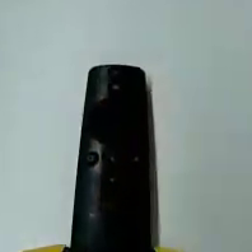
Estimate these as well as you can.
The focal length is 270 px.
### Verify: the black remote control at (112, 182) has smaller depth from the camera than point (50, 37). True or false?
True.

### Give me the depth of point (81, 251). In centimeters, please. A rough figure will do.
About 11 cm from the camera.

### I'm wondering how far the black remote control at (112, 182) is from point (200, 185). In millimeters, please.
Just about 58 mm.

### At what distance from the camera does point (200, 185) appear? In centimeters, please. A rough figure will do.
Roughly 15 cm.

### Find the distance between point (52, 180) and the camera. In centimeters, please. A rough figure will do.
That's 15 cm.

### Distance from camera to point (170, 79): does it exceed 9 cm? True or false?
True.

